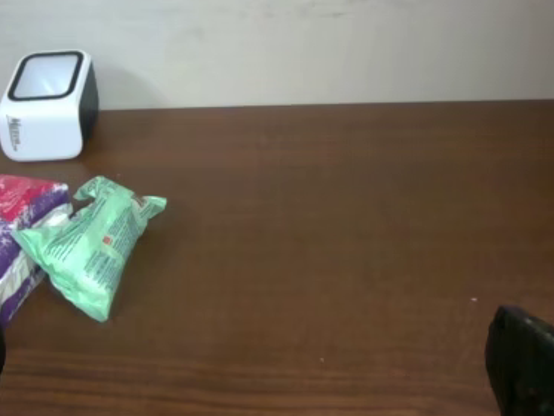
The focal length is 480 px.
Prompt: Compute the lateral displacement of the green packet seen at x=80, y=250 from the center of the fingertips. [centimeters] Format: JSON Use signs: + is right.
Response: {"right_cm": -11.0}

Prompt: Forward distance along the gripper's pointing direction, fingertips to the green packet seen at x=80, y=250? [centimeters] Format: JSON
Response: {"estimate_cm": 20.1}

